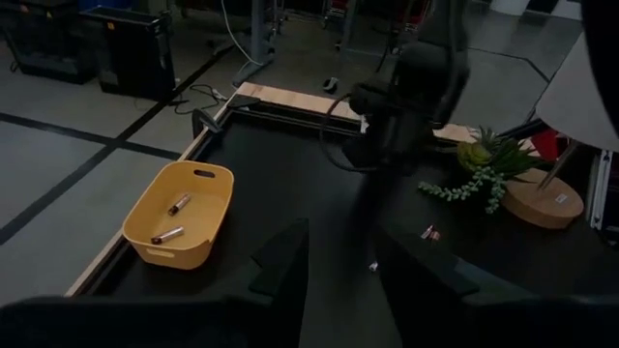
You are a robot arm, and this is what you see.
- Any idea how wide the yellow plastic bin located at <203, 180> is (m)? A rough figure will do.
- 0.11 meters, roughly.
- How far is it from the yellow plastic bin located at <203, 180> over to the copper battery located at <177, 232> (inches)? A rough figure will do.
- 4 inches or so.
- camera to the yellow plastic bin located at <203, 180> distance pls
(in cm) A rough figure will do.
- 49 centimeters.
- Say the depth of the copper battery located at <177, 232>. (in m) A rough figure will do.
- About 0.44 meters from the camera.
